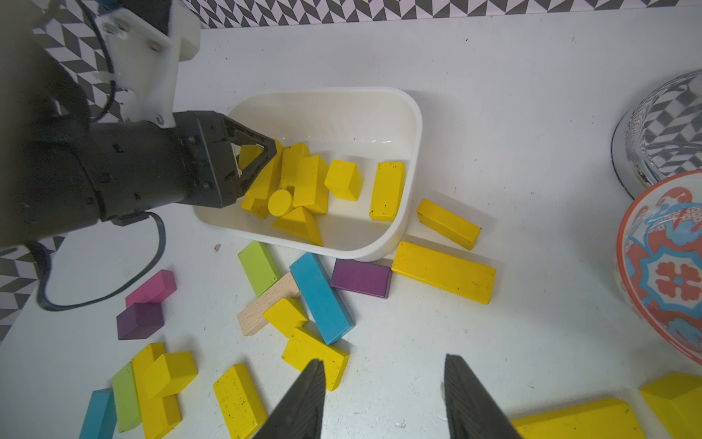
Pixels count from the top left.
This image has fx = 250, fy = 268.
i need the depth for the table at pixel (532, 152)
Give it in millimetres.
It's roughly 259 millimetres from the lens.
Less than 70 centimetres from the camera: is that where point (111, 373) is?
yep
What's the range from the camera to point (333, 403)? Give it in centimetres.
About 22.9 centimetres.
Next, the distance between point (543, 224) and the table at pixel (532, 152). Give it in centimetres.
Estimated: 7.6 centimetres.
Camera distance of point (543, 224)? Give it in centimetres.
23.3 centimetres from the camera.
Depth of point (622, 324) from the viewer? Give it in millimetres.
195 millimetres from the camera.
